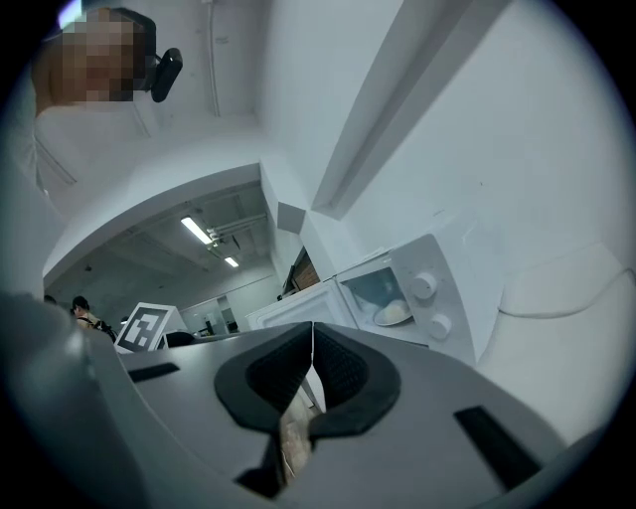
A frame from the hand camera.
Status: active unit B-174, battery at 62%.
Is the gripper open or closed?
The gripper looks closed or nearly closed, with its jaw tips together.
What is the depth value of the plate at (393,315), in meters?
Around 0.41 metres.
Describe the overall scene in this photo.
A wide-angle view looks past a gripper with black jaws toward a white appliance with two round knobs, set against a white wall. A black-and-white square marker stands to the left, and a larger room with people is visible behind it. At the upper left, a person with a pixelated face leans over the scene.
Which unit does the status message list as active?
The active unit is B-174.
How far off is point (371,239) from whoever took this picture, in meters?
Around 0.82 metres.
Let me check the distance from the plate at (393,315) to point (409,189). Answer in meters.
Around 0.47 metres.
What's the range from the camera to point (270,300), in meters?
Around 4.79 metres.
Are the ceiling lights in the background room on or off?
They are on.
